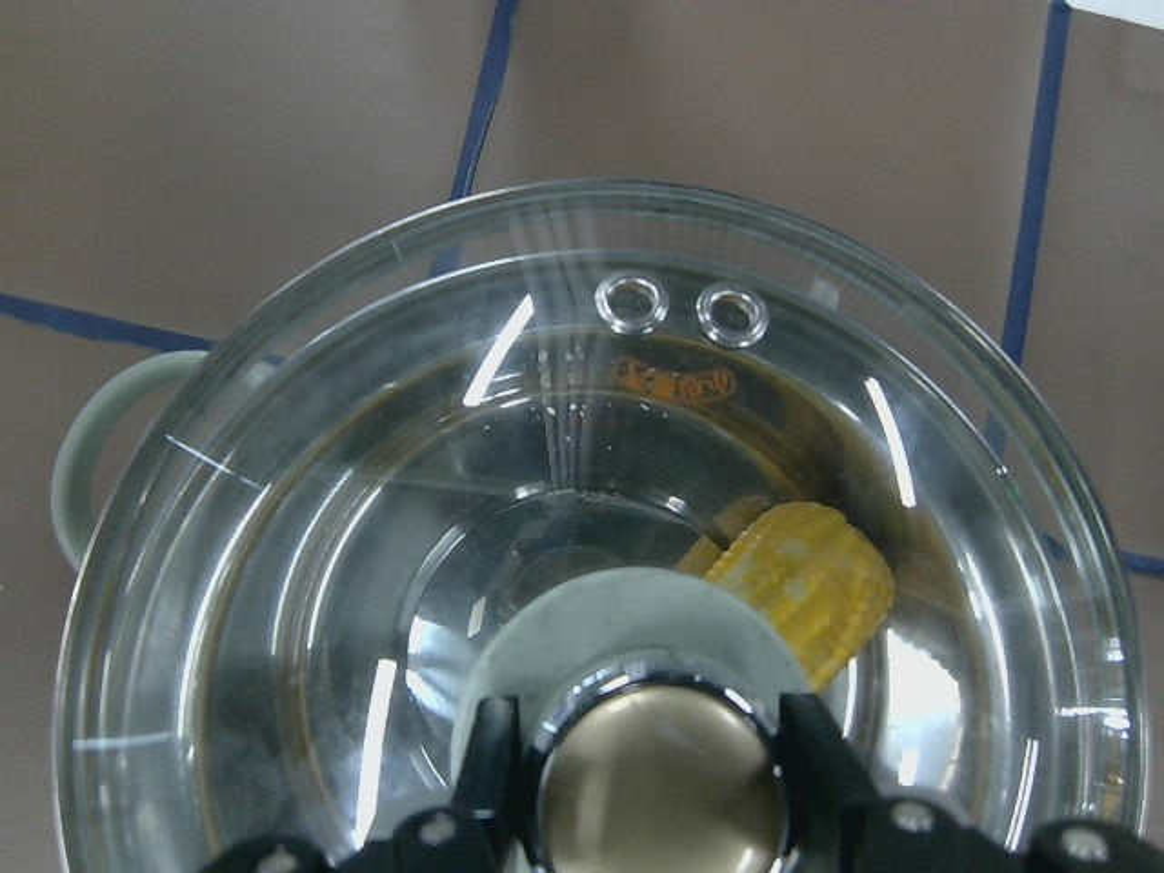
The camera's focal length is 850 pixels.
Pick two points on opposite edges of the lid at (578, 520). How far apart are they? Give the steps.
Physical size ~ 22.9 cm
Edges: (97, 535), (1095, 504)
Size in pixels = sqrt((1095 - 97)**2 + (535 - 504)**2) = 998 px
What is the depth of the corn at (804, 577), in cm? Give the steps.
Physical size ~ 5.0 cm
Edges: (752, 524), (867, 641)
Size in pixels = sqrt((867 - 752)**2 + (641 - 524)**2) = 164 px
Distance = focal length * physical size / size in pixels = 850 * 5.0 / 164 = 25.9 cm
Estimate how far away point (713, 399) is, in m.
0.25
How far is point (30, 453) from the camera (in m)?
0.33
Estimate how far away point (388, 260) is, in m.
0.20
